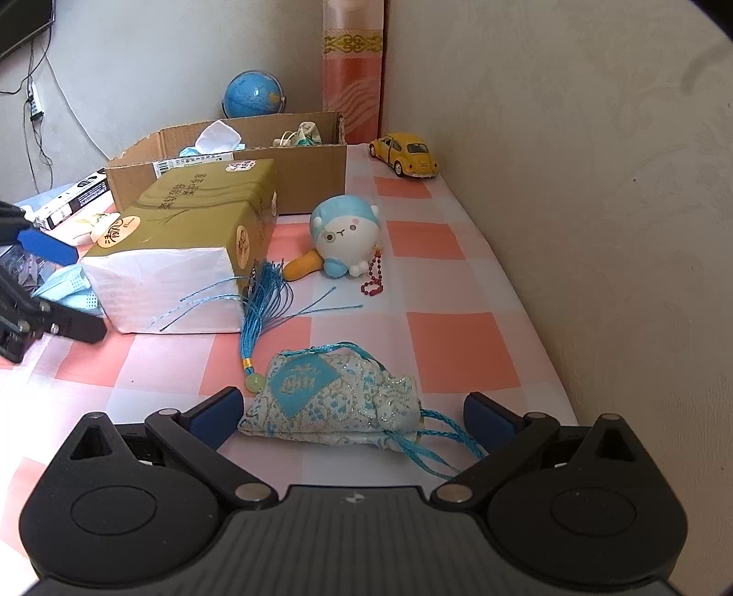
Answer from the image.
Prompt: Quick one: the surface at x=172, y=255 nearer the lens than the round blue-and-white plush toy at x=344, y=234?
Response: Yes

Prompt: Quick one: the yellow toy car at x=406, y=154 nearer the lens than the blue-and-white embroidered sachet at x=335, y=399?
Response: No

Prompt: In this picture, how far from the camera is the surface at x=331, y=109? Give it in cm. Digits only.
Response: 73.8

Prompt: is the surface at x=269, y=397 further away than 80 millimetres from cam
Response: Yes

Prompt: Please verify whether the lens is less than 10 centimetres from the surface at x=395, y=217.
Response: No

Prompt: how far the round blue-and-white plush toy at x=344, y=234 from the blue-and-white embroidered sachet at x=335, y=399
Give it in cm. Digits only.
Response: 11.0

